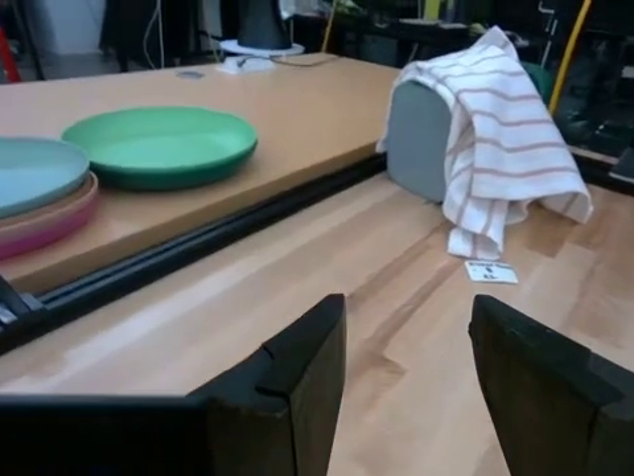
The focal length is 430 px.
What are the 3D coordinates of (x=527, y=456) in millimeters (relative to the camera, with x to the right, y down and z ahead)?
(37, 39, 72)

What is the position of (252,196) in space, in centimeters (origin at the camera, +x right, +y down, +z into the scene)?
(-8.4, -5.5, 58.0)

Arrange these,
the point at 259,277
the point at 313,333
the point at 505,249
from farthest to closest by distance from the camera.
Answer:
1. the point at 505,249
2. the point at 259,277
3. the point at 313,333

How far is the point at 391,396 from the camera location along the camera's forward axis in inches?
11.60

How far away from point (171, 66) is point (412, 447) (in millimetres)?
3466

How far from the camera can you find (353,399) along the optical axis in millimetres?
292

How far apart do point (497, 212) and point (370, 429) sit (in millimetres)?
293

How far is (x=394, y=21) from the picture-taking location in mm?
2304

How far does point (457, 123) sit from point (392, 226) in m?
0.136

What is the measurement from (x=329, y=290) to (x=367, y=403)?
0.125 metres

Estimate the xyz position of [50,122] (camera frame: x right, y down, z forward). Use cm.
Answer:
(-43.0, -18.8, 73.5)

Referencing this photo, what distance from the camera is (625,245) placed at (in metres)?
0.482

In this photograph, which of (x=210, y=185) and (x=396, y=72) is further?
(x=396, y=72)

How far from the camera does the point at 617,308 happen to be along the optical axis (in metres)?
0.381

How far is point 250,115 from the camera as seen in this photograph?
2.799 ft

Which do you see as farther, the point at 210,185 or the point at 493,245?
the point at 210,185

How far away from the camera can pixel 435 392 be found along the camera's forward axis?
0.978 feet

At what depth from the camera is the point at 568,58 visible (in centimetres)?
85.4

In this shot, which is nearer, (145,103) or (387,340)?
(387,340)

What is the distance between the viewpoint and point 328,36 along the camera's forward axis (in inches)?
91.30

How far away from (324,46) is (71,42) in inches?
108.95

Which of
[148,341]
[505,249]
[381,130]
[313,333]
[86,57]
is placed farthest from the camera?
[86,57]

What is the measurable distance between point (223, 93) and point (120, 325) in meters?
0.758
